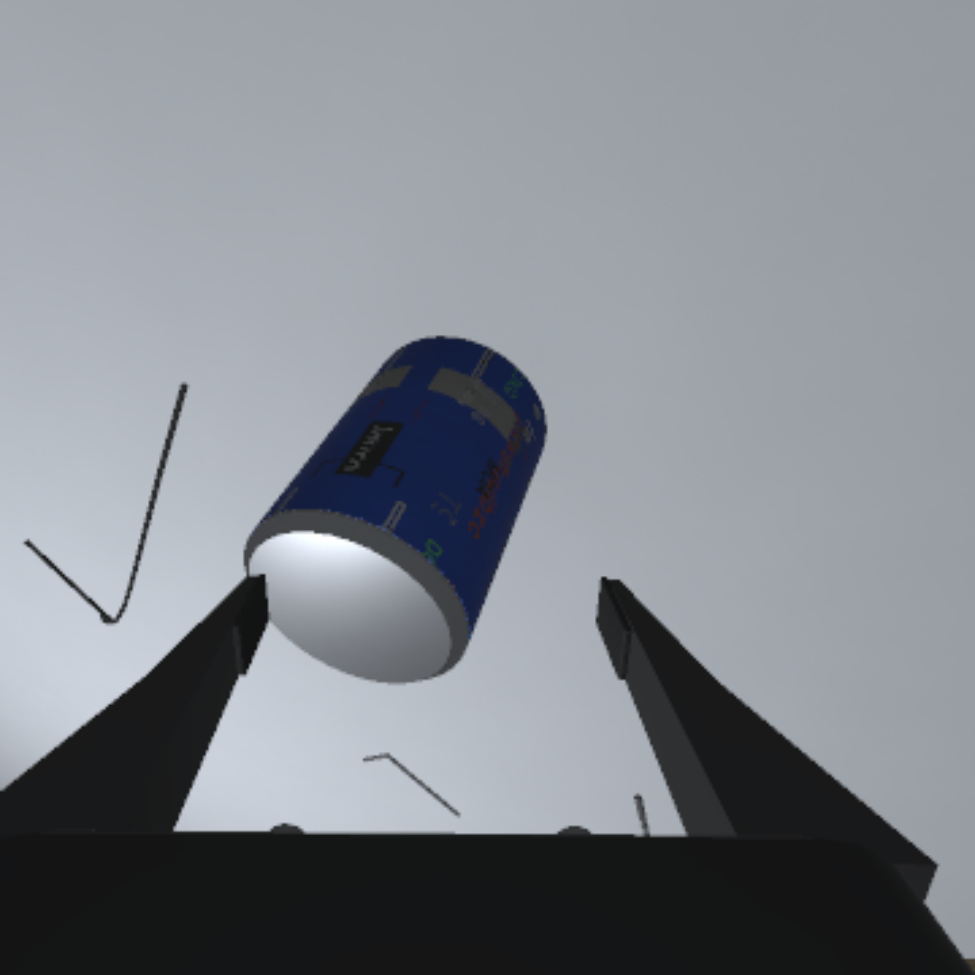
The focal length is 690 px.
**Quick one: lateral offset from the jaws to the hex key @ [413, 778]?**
Left: 1.7 cm

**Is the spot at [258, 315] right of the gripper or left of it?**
Left

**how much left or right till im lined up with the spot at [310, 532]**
Left: 3.4 cm

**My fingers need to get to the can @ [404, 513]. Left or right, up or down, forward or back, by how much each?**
Left: 0.8 cm; up: 1.0 cm; forward: 2.9 cm

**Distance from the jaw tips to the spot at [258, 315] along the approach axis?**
~14.8 cm

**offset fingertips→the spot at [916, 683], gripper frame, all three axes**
Right: 20.5 cm; down: 9.9 cm; forward: 9.7 cm

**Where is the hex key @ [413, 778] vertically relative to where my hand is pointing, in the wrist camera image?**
Down: 30.0 cm

